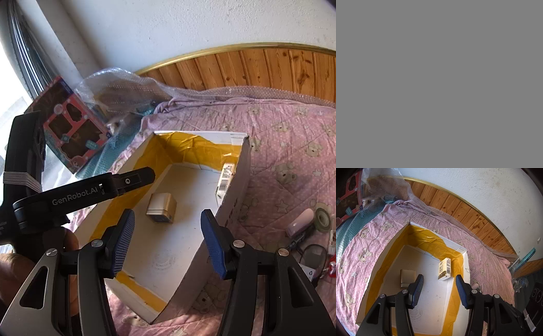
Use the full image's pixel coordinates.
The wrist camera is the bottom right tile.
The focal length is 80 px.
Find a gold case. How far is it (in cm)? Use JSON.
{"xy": [408, 278], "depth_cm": 20.4}
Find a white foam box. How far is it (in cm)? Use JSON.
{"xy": [453, 243], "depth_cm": 26.5}
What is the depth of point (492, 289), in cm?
42.1
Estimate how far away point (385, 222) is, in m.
0.319
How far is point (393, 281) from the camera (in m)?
0.217
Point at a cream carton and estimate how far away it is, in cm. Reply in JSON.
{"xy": [445, 270], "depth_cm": 27.0}
